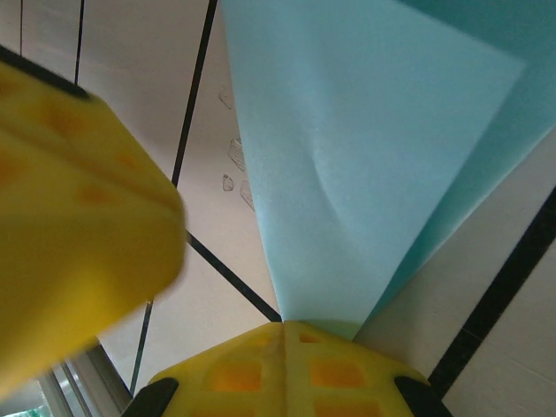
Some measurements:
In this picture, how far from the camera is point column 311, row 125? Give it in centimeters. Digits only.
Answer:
8.4
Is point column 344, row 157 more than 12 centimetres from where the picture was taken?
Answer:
No.
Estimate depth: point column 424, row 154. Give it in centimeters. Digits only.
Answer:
6.7
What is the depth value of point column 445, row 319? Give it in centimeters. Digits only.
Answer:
6.8
